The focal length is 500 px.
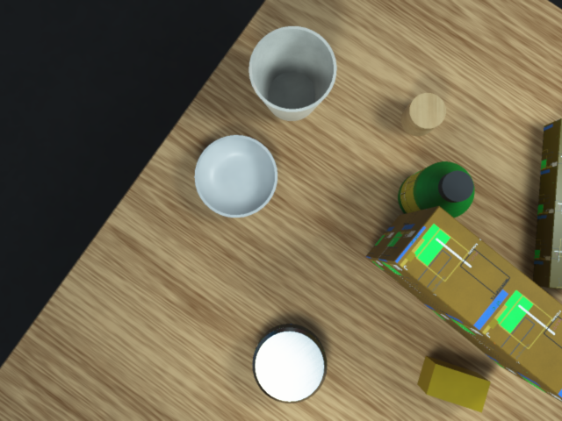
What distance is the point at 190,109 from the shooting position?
62.0 cm

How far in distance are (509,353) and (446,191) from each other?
15.5cm

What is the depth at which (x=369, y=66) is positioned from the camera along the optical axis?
621 millimetres

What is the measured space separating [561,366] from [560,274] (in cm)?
15.6

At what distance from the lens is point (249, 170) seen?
24.05 inches

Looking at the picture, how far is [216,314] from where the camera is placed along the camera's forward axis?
0.605 m

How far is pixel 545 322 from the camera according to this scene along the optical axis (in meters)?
0.442

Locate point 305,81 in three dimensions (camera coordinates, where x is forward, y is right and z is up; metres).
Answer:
(0.617, 0.030, 0.159)

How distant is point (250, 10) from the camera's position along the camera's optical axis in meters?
1.387

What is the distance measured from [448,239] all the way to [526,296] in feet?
0.272

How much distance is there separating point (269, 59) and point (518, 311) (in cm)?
36.3

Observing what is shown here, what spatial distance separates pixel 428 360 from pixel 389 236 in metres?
0.156

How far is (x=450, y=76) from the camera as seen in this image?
2.031 ft

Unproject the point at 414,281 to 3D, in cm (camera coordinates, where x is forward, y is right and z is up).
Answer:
(46.7, 12.3, -6.5)

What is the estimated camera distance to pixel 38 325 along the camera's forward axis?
60.6 cm

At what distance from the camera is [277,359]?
56.6 centimetres

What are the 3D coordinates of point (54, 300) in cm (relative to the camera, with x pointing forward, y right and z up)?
(60.8, -27.6, -11.0)

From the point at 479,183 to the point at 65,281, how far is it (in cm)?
51.6
